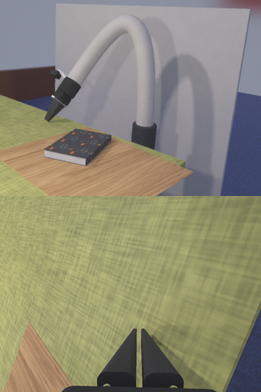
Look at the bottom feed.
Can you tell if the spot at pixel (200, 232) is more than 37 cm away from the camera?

no

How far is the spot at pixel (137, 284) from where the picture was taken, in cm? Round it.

around 18 cm

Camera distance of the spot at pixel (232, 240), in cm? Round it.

around 13 cm

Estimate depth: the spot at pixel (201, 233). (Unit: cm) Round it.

around 15 cm

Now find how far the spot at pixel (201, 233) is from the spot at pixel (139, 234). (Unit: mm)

around 74 mm

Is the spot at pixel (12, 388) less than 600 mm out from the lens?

yes

